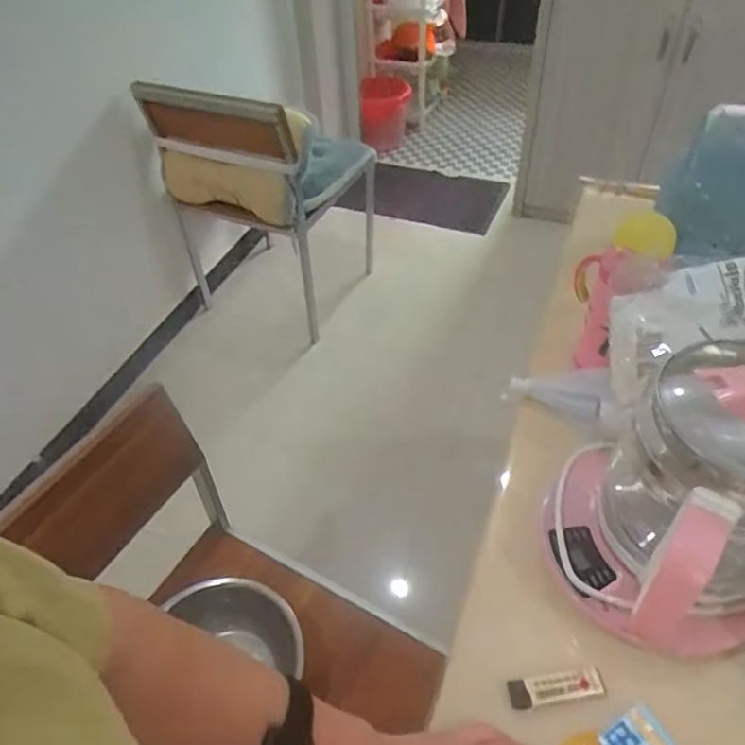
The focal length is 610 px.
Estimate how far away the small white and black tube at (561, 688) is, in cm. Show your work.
Opposite edges: (508, 696), (602, 681)
Actual span ~ 8.0 cm
Span in the image = sqrt((602 - 508)**2 + (696 - 681)**2) = 95 px
Distance = focal length * actual span / span in the image = 610 * 8.0 / 95 = 51.4 cm
